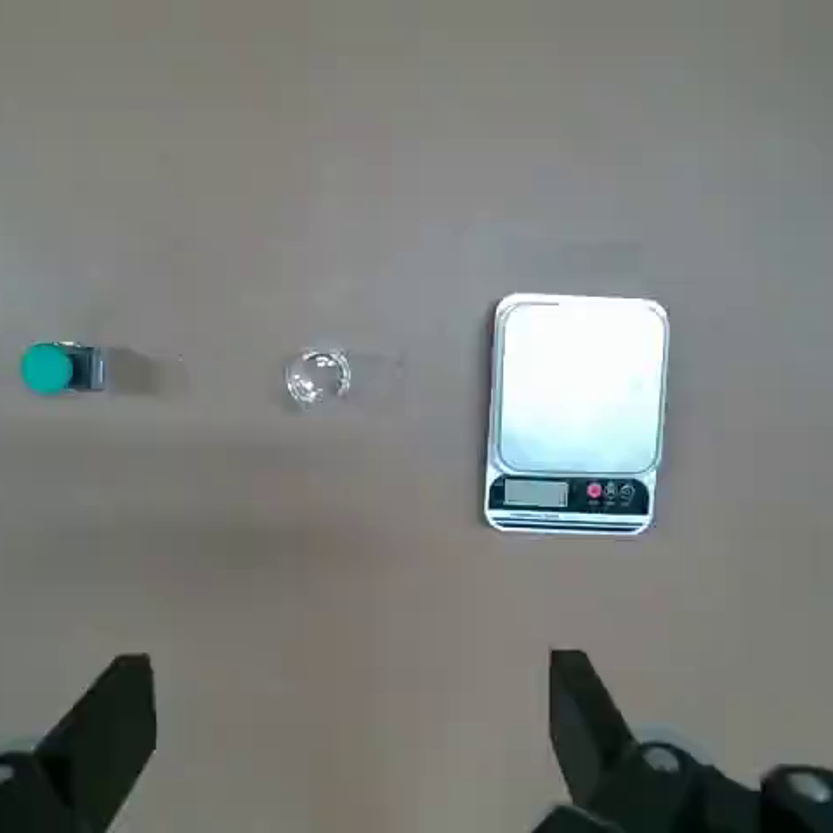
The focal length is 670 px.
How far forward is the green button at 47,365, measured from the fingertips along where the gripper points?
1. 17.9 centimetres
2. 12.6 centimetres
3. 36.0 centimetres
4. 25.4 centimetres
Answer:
3
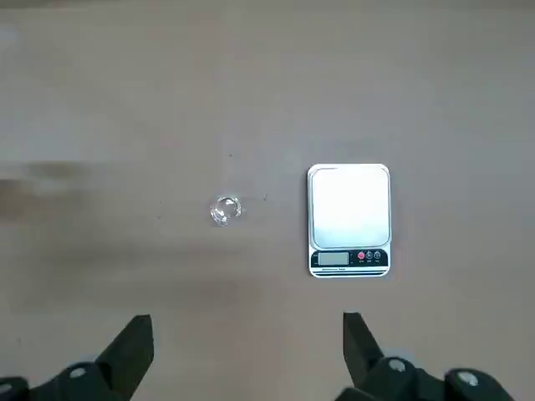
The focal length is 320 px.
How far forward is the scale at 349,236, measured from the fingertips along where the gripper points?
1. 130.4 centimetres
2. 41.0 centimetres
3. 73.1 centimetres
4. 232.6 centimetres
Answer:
2
